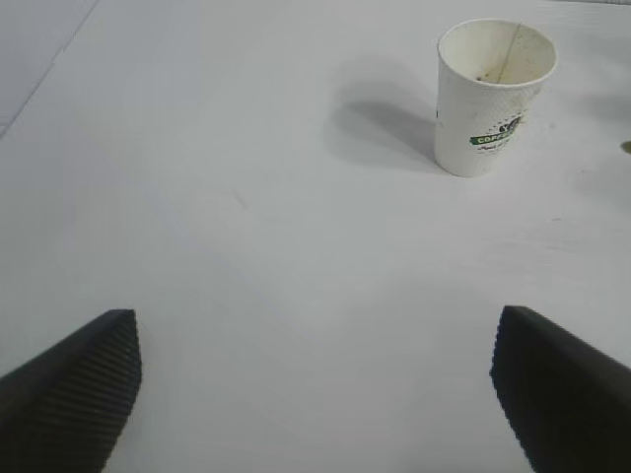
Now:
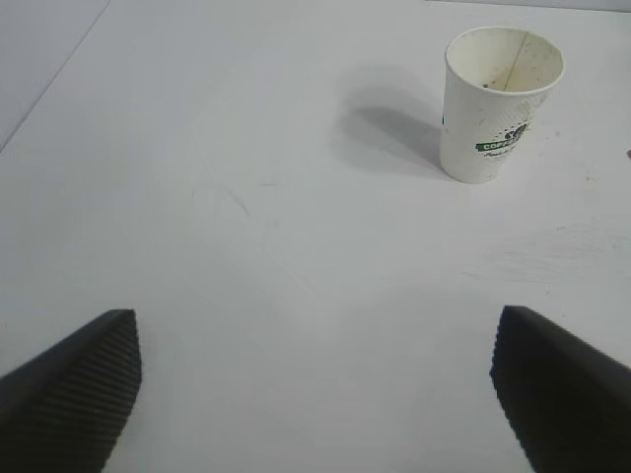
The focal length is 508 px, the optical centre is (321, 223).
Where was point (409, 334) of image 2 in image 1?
[407, 328]
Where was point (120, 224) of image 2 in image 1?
[115, 223]
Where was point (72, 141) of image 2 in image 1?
[64, 141]
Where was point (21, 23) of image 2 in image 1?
[9, 22]
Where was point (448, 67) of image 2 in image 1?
[440, 60]
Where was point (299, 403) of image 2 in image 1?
[298, 399]
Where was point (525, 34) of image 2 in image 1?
[518, 27]
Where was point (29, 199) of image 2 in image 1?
[21, 200]
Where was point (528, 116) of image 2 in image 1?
[522, 109]
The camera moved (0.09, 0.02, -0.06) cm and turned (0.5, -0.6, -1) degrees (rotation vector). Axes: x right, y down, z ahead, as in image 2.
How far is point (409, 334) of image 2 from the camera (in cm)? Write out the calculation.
In image 1: (407, 328)
Lens distortion: small
With the camera's turn undone = (407, 328) rotated by (-0.5, 0.6, 1) degrees = (411, 334)
Shift in x = 411 - 409 = 2 px, too small to triangulate
Depth by eye ≈ 38.0 cm
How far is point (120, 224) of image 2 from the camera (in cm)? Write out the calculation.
In image 1: (115, 223)
Lens distortion: small
With the camera's turn undone = (115, 223) rotated by (-0.5, 0.6, 1) degrees = (121, 224)
Shift in x = 121 - 120 = 1 px, too small to triangulate
Depth by eye ≈ 44.8 cm
